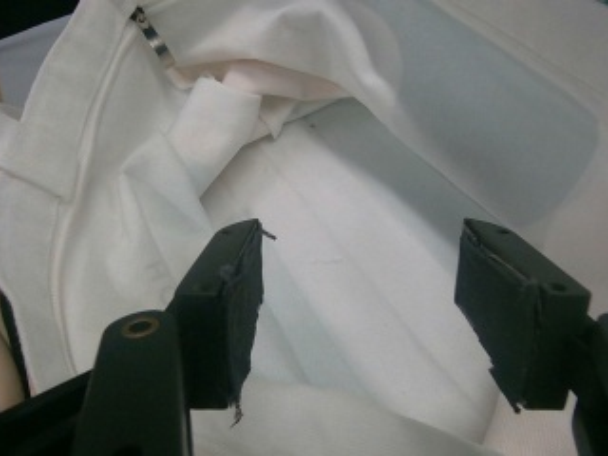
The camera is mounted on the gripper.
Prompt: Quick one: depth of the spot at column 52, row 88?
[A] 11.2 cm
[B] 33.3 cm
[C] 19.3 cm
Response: [C]

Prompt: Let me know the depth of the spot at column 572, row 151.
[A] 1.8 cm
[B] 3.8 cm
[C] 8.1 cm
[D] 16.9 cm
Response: [D]

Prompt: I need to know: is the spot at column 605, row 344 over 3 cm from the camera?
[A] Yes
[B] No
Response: [A]

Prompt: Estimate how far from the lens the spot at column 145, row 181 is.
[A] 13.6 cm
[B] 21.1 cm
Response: [B]

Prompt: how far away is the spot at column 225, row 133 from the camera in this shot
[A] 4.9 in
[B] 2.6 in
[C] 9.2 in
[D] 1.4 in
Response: [C]

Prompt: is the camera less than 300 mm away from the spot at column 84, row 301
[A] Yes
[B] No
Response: [A]

